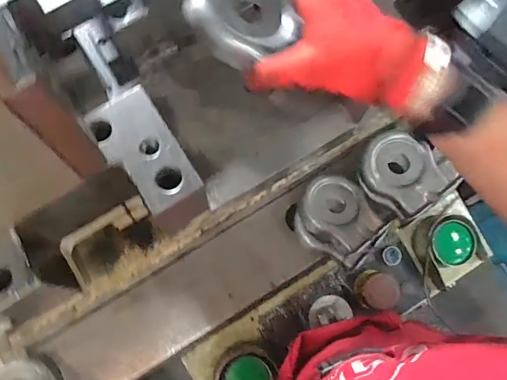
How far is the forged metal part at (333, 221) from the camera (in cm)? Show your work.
Edges: (303, 192), (370, 243)
Physical size ≈ 12.7 cm
Size in the image = √((370 - 303)² + (243 - 192)²) = 84 px
Focal length ≈ 400 px
Distance = focal length · physical size / size in the image = 400 · 12.7 / 84 = 60.5 cm
